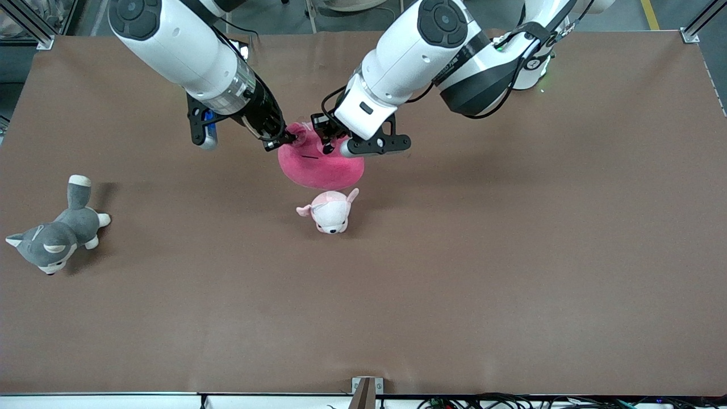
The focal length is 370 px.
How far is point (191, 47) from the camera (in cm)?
43.9
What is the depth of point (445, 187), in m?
1.157
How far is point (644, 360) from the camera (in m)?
0.969
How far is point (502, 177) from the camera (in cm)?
116.3
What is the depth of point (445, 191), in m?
1.152
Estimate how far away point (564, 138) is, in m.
1.206
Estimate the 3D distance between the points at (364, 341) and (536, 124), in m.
0.876
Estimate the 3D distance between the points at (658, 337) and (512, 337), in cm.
38.3
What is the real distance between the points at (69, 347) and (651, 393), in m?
1.516
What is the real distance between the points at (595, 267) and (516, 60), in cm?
78.7
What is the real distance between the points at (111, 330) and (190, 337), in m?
0.221
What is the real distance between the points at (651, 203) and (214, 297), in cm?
131.6
